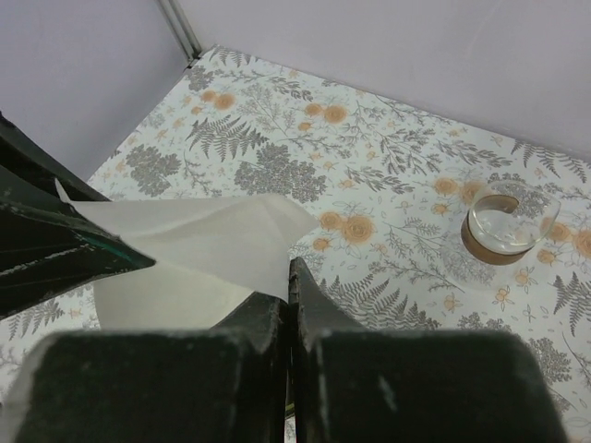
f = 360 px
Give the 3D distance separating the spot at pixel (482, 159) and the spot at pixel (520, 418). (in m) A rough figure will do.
Approx. 0.57 m.

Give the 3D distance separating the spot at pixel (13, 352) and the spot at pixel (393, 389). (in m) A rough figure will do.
Approx. 0.68 m.

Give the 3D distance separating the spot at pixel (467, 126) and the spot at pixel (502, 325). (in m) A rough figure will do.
Approx. 0.30 m.

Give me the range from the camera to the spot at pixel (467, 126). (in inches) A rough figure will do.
Approx. 22 in.

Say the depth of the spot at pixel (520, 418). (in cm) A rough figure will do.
Approx. 3 cm.

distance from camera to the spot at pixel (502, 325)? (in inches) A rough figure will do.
Approx. 17 in.

